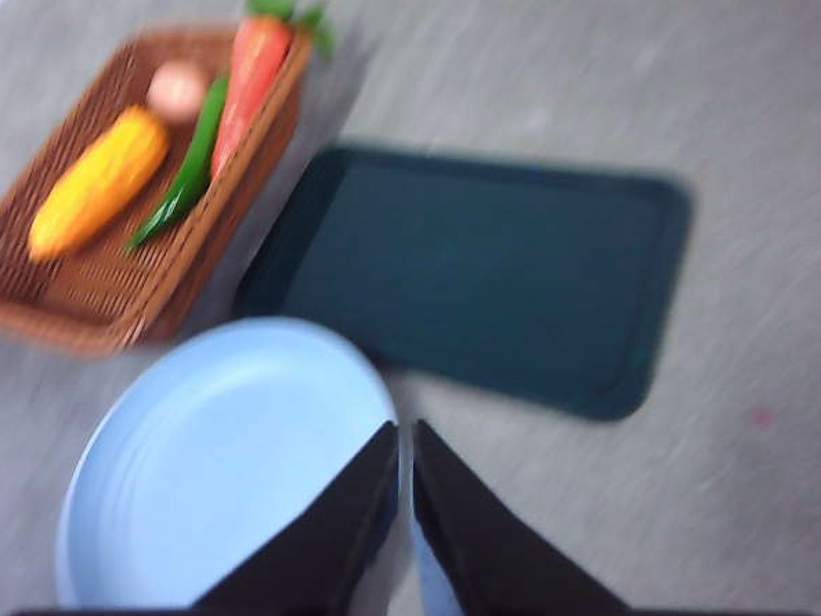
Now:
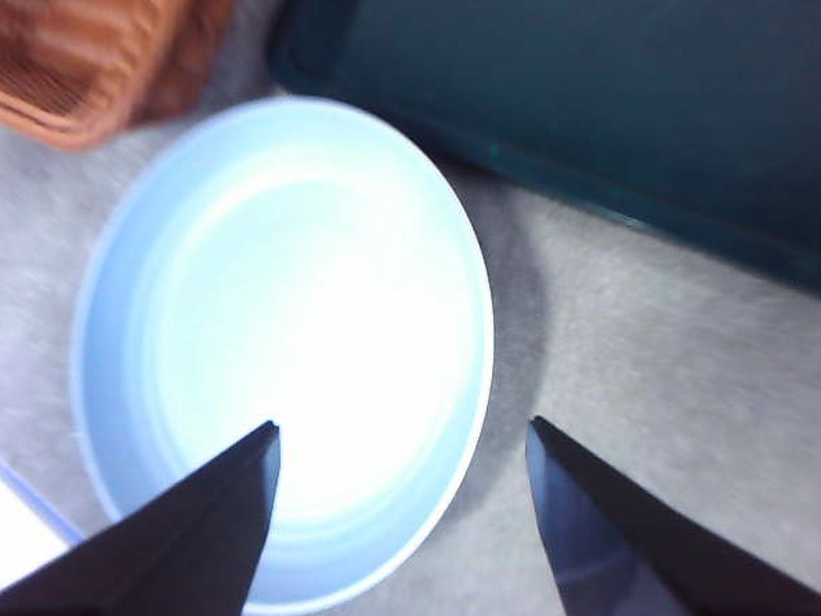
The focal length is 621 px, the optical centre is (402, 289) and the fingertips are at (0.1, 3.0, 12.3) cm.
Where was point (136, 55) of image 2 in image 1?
[144, 297]
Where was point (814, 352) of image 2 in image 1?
[592, 453]
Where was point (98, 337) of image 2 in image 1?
[89, 498]
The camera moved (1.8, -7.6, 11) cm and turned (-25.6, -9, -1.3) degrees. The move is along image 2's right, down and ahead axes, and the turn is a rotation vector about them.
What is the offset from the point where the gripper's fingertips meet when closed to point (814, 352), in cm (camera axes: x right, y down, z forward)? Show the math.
Same point in image 1: (592, 453)
Lens distortion: small
Without the rotation = (592, 453) rotated by (25.6, 9, 1.3) degrees = (701, 177)
Disparity in y = 177 - 352 = -175 px
Pixels from centre = 177 - 289 = -112 px
Depth = (focal length × move down - pixels from centre × move ahead) / disparity = (621 × (-7.6) - (-112) × 11) / (-175) = (-4719.6 - (-1232)) / (-175) = -3487.6 / (-175) = 19.9 cm
Right of the camera = (x - centre x) × depth / focal length = (814 - 402) × 19.9 / 621 = 13.2 cm
Down from the camera = (y - centre y) × depth / focal length = (352 - 289) × 19.9 / 621 = 2.0 cm
From the fingertips = (right, down, depth) - fingertips = (13.2, 2.0, 19.9) - (0.1, 3.0, 12.3) = (13.1, -1.0, 7.6) cm
If I closed now, would that point be between the fingertips? no
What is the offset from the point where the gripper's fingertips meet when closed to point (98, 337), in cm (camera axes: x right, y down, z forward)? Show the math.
Same point in image 1: (89, 498)
Lens distortion: small
Without the rotation = (89, 498) rotated by (25.6, 9, 1.3) degrees = (213, 203)
Disparity in y = 203 - 337 = -134 px
Pixels from centre = 203 - 289 = -86 px
Depth = (focal length × move down - pixels from centre × move ahead) / disparity = (621 × (-7.6) - (-86) × 11) / (-134) = (-4719.6 - (-946)) / (-134) = -3773.6 / (-134) = 28.2 cm
Right of the camera ≈ -13.6 cm
Down from the camera ≈ 2.2 cm
From the fingertips = (right, down, depth) - fingertips = (-13.6, 2.2, 28.2) - (0.1, 3.0, 12.3) = (-13.7, -0.8, 15.9) cm
If I closed now, would that point be between the fingertips? no
